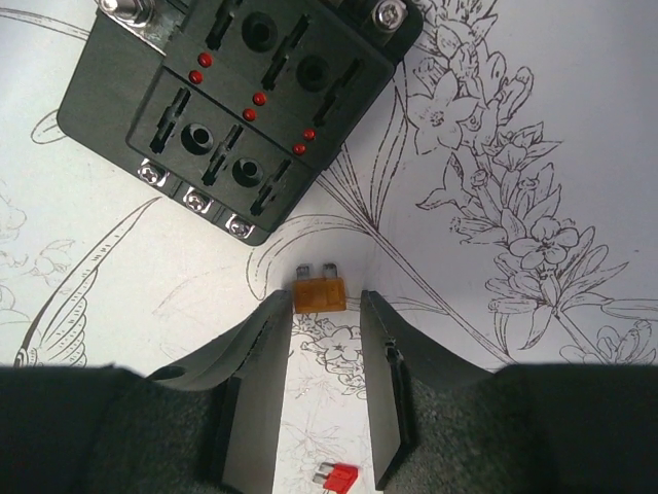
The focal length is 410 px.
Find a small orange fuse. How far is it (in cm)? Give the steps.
Location: (316, 293)
Edge pixels: (293, 289), (343, 286)
Span in pixels = sqrt((343 - 293)^2 + (289 - 286)^2) = 50 px
Real span: about 1.8 cm
Distance = focal length * real span / span in pixels = 410 * 1.8 / 50 = 14.8 cm
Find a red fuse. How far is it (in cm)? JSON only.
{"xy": [336, 478], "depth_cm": 20.3}
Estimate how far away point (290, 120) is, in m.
0.101
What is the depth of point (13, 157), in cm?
12.5
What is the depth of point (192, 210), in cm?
12.8
